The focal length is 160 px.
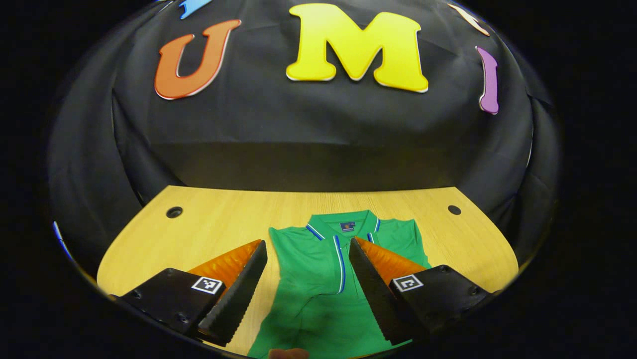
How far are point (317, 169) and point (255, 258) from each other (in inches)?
11.77

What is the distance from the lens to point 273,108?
11.62 inches

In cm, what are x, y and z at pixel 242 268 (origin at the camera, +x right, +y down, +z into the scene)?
(-5.1, 6.6, 8.3)

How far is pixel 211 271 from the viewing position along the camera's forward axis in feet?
0.227

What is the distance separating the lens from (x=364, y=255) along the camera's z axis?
4.28 inches

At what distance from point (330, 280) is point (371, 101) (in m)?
0.412

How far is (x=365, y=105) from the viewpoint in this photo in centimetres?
29.5

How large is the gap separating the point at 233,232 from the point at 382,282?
0.381 metres

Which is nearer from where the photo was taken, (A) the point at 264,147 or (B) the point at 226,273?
(B) the point at 226,273

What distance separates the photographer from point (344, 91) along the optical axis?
0.922 feet

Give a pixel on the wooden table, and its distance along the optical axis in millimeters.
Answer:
[224, 219], 380 millimeters

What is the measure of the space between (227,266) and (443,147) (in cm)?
52.2

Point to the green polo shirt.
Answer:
(318,294)

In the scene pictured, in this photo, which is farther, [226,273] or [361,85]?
[361,85]

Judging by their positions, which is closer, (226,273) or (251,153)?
(226,273)

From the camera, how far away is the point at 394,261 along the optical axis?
0.303 ft

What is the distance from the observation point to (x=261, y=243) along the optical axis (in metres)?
0.127

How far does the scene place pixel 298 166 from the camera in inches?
14.69

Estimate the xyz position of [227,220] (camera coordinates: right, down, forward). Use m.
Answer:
(-0.252, 0.123, 0.380)
